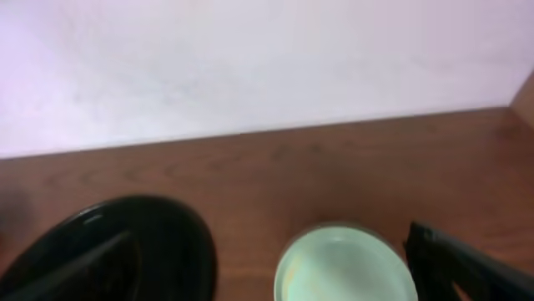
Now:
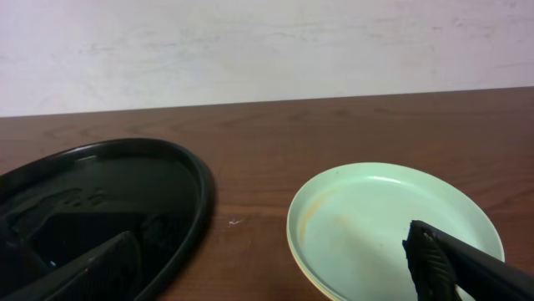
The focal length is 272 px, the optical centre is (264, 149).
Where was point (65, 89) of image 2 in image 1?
[55, 132]
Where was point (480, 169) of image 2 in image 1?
[424, 217]
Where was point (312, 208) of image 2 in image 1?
[292, 270]
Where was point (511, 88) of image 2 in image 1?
[465, 110]
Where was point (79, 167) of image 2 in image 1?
[91, 227]
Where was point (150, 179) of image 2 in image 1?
[157, 239]
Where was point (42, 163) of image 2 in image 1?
[58, 228]
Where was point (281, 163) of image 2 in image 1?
[266, 216]
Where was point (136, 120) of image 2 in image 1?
[130, 161]
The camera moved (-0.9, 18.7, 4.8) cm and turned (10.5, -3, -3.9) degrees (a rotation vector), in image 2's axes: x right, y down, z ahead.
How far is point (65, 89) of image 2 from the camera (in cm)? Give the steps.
Match in image 1: (55, 132)
Lens distortion: small
With the camera's turn undone = (55, 132) rotated by (-10.5, 3, 3.9) degrees = (77, 168)
Shift in y = 168 − 89 = 79 px
Pixels from centre = 168 − 149 = 19 px
Depth = (focal length × move down − pixels from centre × move ahead) / shift = (272 × 18.7 − 19 × 4.8) / 79 = (5086.4 − 91.2) / 79 = 4995.2 / 79 = 63.2 cm
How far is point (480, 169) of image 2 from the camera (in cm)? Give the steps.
Match in image 1: (424, 217)
Lens distortion: small
With the camera's turn undone = (424, 217) rotated by (-10.5, 3, 3.9) degrees = (449, 289)
Shift in y = 289 − 169 = 120 px
Pixels from centre = 289 − 149 = 140 px
Depth = (focal length × move down − pixels from centre × move ahead) / shift = (272 × 18.7 − 140 × 4.8) / 120 = (5086.4 − 672) / 120 = 4414.4 / 120 = 36.8 cm
